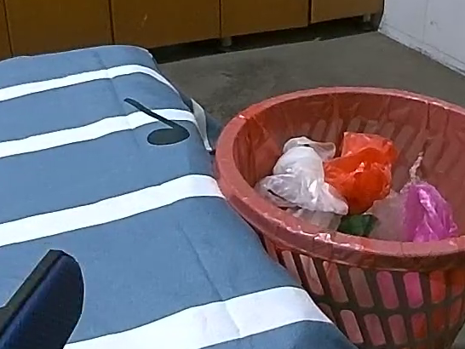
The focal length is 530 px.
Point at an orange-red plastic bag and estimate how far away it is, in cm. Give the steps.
Position in the image: (362, 172)
Endpoints: (350, 212), (365, 134)
Size in the image = √((365 - 350)² + (212 - 134)²) = 79 px
Actual size ≈ 7.6 cm
Depth = focal length × actual size / size in the image = 530 × 7.6 / 79 = 51.0 cm
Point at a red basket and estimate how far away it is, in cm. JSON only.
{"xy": [399, 302], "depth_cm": 36.3}
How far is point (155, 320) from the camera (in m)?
0.266
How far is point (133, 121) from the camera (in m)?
0.484
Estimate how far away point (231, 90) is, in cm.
178.2
